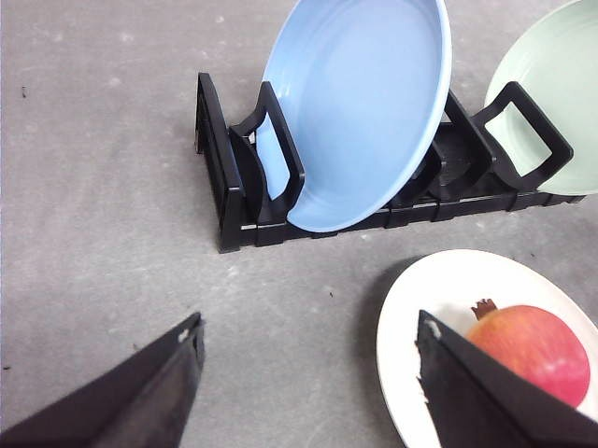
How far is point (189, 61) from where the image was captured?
0.469 metres

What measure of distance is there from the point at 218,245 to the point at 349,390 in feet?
0.493

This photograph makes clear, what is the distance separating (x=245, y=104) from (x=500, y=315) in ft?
1.045

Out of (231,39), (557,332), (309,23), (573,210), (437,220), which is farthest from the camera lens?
(231,39)

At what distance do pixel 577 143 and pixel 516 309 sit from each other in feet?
0.781

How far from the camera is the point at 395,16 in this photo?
0.304m

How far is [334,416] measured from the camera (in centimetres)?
29.1

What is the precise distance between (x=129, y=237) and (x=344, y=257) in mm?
175

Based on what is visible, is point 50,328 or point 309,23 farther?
point 309,23

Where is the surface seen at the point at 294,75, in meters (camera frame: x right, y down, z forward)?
(-0.015, -0.134, 0.385)

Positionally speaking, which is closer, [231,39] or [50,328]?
[50,328]

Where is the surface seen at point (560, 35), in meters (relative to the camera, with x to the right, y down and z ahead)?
(0.262, -0.199, 0.449)

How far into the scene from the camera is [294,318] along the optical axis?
325mm

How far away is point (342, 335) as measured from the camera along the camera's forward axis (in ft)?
1.071

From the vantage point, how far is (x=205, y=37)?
500 millimetres

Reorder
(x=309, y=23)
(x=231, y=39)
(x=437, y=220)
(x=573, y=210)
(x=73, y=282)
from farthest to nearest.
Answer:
(x=231, y=39) > (x=573, y=210) > (x=437, y=220) > (x=309, y=23) > (x=73, y=282)

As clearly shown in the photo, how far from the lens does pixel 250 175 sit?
364 mm

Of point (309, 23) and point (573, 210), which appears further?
point (573, 210)

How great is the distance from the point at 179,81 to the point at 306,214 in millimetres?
219

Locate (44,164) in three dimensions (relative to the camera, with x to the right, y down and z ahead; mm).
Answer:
(-218, -48, 349)

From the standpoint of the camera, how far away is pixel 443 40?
0.261 meters

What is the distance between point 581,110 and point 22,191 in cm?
52.0

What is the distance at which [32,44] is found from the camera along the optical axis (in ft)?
1.397
